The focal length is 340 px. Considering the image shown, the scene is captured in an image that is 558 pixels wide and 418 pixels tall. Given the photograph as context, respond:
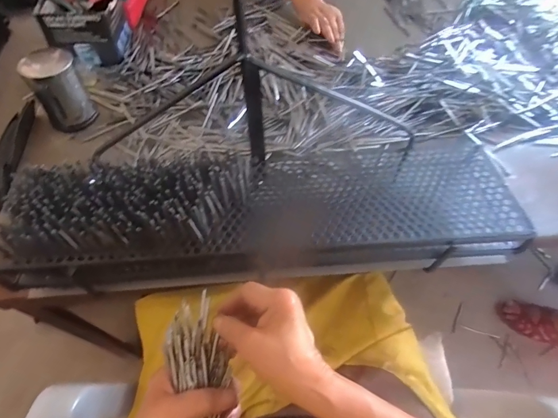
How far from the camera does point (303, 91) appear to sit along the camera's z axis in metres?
0.620

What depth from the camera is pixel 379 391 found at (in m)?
0.403

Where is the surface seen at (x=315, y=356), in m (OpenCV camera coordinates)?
(0.028, 0.116, 0.268)

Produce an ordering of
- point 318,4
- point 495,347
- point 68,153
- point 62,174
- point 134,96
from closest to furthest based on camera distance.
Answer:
1. point 62,174
2. point 68,153
3. point 134,96
4. point 318,4
5. point 495,347

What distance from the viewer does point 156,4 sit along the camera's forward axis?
30.47 inches

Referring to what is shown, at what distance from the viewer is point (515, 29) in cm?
70.4

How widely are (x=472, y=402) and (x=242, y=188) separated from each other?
0.414m

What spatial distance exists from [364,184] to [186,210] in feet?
0.775

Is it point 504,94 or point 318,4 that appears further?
point 318,4

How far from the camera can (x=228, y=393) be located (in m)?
0.299

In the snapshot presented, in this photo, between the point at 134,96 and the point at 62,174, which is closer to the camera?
the point at 62,174

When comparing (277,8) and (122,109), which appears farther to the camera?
(277,8)

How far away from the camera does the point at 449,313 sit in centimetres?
95.8

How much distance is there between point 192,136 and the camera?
578mm

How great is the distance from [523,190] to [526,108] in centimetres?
16.5

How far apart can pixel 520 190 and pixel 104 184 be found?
24.15 inches

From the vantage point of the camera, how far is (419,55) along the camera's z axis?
0.647 meters

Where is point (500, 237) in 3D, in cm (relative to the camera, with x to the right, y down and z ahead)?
(24.1, 3.2, 38.6)

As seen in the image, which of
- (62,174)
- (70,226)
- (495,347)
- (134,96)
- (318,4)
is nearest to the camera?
(70,226)

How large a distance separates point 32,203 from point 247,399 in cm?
33.2

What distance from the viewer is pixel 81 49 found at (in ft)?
2.092

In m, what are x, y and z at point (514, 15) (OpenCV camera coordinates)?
(0.497, -0.412, 0.749)

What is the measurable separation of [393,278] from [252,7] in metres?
0.796
